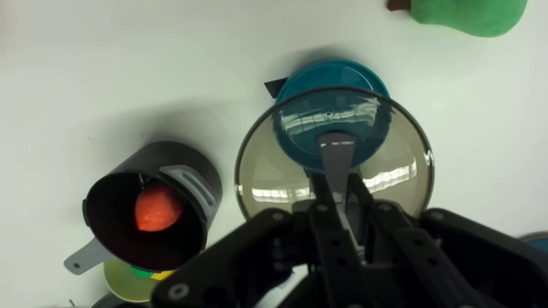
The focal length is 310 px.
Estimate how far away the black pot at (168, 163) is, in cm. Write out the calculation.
Actual size: about 13.0 cm
Opposite edges: (132, 265), (170, 141)
Size in pixels = sqrt((170 - 132)^2 + (265 - 141)^2) = 130 px
Depth = focal length * actual size / size in pixels = 310 * 13.0 / 130 = 31.0 cm
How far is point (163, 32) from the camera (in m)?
0.297
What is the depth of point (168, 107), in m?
0.331
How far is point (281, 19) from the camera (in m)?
0.289
